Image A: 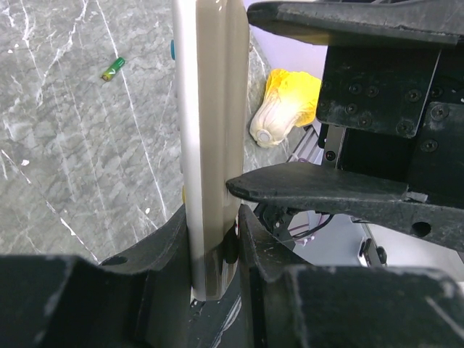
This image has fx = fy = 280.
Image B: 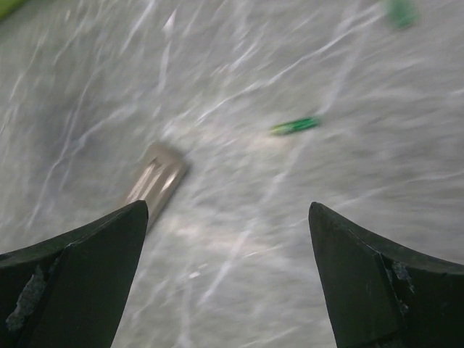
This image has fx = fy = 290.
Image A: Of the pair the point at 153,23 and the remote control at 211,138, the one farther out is the point at 153,23.
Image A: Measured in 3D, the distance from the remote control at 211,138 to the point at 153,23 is 456mm.
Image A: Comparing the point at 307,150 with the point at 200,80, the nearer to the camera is the point at 200,80.
